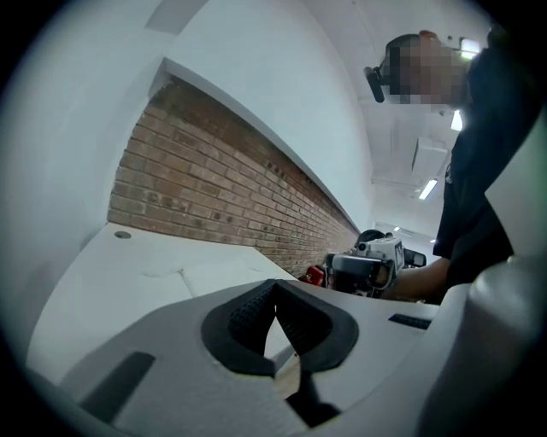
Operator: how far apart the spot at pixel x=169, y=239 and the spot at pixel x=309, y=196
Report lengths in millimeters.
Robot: roughly 1135 mm
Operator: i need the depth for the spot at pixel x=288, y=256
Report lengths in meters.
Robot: roughly 1.221 m
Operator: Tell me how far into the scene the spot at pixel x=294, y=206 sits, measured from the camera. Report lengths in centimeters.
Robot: roughly 108.8 cm
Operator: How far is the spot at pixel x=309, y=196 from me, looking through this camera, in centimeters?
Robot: roughly 121.1 cm
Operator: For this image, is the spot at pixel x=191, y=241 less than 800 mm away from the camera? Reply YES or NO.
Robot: YES
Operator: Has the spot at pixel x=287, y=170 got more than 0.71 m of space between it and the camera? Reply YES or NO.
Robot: YES
